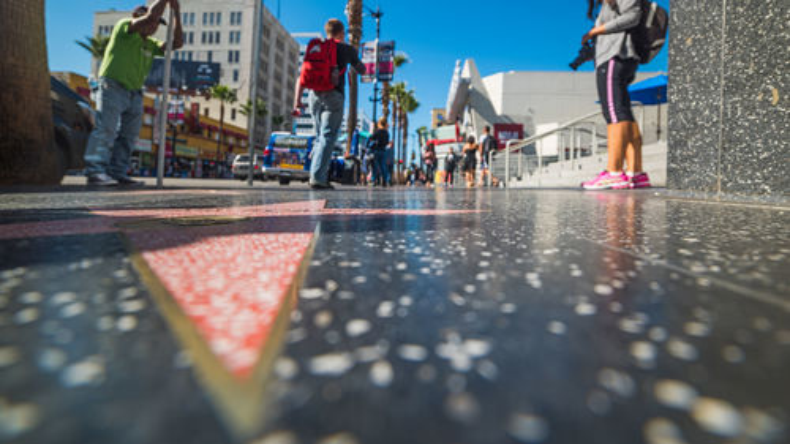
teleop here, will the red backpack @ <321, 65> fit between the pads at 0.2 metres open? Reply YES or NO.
NO.
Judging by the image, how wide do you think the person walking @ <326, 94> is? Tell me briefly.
About 0.47 metres.
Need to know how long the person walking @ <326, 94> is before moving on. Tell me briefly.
Roughly 1.62 metres at its longest.
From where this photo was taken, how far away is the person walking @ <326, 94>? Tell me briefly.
It's 4.92 metres away.
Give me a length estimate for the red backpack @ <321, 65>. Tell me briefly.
0.48 metres end to end.
